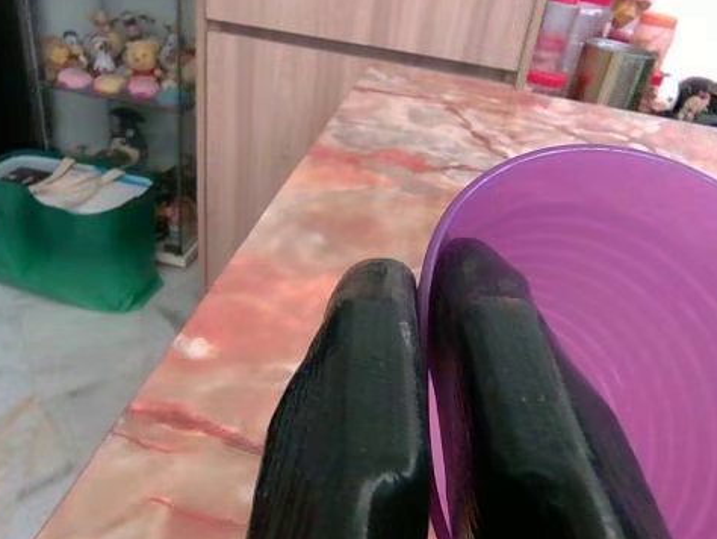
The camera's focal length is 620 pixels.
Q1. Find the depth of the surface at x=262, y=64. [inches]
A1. 42.5 inches.

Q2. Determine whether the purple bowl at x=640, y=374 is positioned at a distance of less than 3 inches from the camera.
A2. No.

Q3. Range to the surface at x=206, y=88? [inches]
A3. 44.2 inches.

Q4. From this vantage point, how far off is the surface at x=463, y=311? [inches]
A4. 2.9 inches.

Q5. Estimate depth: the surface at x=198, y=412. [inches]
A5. 11.4 inches.

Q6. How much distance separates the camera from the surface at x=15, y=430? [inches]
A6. 45.2 inches.

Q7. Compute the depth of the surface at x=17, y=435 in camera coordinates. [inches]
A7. 44.9 inches.

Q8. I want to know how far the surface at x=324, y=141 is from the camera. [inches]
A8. 23.6 inches.

